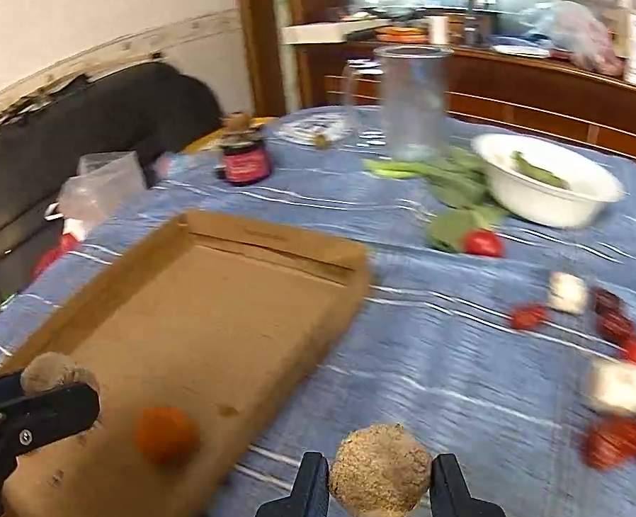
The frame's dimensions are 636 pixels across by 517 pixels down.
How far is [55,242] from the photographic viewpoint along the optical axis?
103.8cm

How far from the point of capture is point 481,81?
908mm

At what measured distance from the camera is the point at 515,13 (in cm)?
96.0

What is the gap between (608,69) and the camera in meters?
0.721

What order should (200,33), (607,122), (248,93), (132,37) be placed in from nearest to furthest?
(607,122) < (132,37) < (200,33) < (248,93)

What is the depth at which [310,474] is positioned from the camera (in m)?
0.098

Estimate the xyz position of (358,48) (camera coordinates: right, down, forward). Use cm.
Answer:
(9.2, -58.8, 110.4)

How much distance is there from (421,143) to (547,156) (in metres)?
0.143

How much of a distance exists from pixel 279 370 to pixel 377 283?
134mm

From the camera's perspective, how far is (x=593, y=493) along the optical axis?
6.68 inches

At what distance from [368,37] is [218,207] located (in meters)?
0.858

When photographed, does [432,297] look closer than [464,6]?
Yes

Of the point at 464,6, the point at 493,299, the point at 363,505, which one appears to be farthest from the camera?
the point at 464,6

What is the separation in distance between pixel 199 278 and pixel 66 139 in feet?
3.290

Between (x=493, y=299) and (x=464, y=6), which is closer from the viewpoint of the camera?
(x=493, y=299)

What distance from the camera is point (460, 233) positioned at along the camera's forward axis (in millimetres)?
376

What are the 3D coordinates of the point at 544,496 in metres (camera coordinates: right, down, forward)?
(0.116, 0.119, 0.176)

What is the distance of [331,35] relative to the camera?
3.633ft

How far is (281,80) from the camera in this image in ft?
5.176

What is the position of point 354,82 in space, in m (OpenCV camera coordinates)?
(0.036, -0.209, 0.481)

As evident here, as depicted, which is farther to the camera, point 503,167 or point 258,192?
point 258,192

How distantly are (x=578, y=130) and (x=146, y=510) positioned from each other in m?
1.003

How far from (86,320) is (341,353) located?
0.221m
